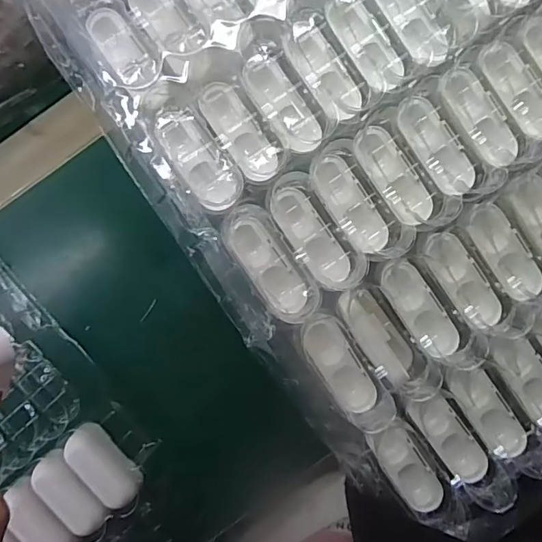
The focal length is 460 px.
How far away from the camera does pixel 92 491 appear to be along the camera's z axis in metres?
0.34

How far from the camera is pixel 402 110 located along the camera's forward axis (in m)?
0.26

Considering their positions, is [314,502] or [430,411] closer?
[430,411]

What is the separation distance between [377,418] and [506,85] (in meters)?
0.21

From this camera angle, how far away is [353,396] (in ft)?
0.94

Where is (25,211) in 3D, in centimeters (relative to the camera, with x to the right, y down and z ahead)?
(-22.8, -5.7, 44.3)

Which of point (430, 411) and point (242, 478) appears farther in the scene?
point (242, 478)

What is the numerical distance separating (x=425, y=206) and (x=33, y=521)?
0.35 m

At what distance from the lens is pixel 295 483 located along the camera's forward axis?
0.40m

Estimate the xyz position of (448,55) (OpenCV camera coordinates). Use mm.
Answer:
(107, -129, 262)

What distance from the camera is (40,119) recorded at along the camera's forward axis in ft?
1.17

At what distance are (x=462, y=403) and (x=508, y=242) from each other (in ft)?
0.34

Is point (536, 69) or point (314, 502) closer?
point (536, 69)

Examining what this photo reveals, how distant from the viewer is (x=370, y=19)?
26.2 centimetres

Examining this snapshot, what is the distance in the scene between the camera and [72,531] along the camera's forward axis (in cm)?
34.6

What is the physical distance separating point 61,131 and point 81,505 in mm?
274

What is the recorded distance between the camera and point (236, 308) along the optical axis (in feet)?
0.87

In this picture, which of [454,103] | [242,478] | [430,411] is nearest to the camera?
[454,103]

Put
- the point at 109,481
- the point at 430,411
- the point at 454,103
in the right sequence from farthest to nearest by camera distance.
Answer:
the point at 109,481 → the point at 430,411 → the point at 454,103

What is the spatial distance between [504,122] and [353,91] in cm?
9.4

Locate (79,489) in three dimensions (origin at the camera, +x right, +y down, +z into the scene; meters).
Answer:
(-0.134, 0.153, 0.346)

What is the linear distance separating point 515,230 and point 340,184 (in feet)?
0.36

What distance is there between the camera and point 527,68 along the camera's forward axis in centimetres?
26.3
